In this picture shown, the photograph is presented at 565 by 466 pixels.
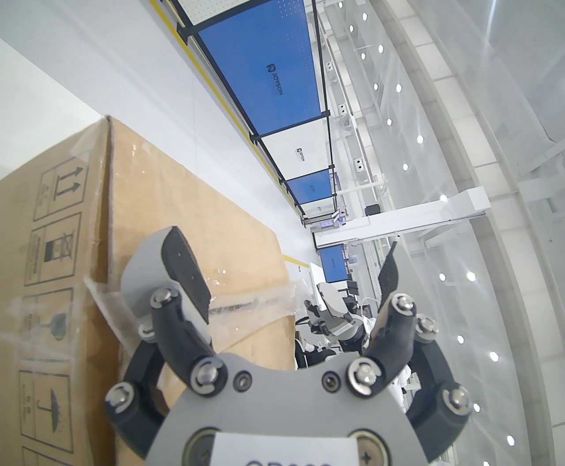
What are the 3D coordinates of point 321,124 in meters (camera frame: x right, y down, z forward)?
(0.496, -1.621, 3.103)

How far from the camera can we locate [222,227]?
0.213m

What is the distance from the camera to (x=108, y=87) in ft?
3.209

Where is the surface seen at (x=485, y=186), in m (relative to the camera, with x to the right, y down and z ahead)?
(4.981, -1.194, 5.045)

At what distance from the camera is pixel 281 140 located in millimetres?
3321

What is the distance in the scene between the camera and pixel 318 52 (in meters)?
2.141

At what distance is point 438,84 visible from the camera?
5610 millimetres

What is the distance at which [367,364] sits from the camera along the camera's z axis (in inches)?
2.49

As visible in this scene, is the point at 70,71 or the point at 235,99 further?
the point at 235,99

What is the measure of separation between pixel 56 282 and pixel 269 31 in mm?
2560

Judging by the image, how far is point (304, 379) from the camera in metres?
0.062

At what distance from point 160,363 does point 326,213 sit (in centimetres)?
704.2

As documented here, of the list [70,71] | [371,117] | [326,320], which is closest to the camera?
[326,320]

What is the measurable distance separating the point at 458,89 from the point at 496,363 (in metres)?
7.431

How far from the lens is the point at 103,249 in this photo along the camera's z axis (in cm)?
9.9

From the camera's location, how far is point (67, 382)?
81 mm

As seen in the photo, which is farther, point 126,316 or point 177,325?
point 126,316

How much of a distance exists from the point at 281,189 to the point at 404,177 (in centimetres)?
551.3

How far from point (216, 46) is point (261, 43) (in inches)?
16.93

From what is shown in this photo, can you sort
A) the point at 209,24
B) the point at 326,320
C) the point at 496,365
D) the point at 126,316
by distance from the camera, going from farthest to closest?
the point at 496,365 → the point at 209,24 → the point at 326,320 → the point at 126,316

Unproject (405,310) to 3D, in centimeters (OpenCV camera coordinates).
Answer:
(4.1, 2.7, 7.3)

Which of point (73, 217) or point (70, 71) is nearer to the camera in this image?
point (73, 217)

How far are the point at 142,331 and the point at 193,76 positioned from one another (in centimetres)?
241.9
